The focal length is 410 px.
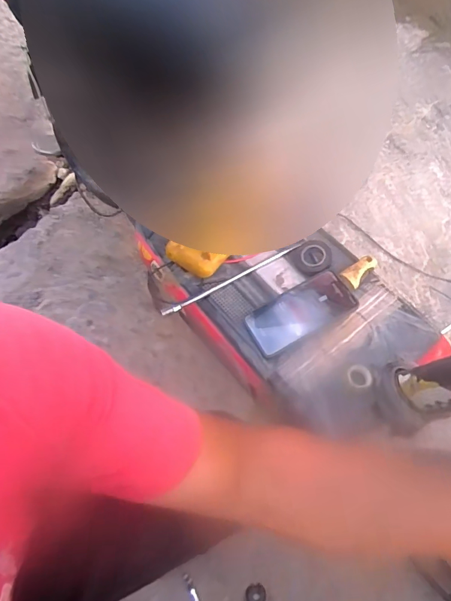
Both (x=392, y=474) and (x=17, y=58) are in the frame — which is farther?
(x=17, y=58)

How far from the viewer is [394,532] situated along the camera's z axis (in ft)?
1.056

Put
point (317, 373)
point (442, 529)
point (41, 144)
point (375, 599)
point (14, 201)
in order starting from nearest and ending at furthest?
point (442, 529), point (317, 373), point (375, 599), point (41, 144), point (14, 201)

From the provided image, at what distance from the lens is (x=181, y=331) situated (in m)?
1.031

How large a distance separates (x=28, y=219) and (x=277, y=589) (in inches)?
46.99

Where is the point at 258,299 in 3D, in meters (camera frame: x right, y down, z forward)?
(0.052, -0.003, 0.645)

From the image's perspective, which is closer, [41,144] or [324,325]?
[324,325]

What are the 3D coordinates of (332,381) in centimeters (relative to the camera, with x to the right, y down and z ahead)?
(14.9, 11.1, 57.9)

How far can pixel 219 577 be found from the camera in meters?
0.796

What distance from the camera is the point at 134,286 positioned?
42.13 inches

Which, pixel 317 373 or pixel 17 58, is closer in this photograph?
pixel 317 373

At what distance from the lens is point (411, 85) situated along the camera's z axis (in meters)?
1.522

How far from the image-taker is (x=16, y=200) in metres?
1.301

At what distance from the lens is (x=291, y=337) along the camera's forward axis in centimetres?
60.4

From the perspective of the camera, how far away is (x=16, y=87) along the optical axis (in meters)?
1.470

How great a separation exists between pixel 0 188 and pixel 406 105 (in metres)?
1.386

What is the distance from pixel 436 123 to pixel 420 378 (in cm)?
122.4

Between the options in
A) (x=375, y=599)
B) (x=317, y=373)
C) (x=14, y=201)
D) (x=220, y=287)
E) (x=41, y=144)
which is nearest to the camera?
(x=317, y=373)

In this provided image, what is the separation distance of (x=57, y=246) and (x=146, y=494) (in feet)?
3.264

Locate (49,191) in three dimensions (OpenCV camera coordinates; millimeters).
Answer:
(-573, -358, 1338)

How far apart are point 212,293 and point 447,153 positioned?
1107 mm

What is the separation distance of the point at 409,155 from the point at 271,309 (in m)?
0.990

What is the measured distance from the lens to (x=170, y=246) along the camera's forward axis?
0.651 metres
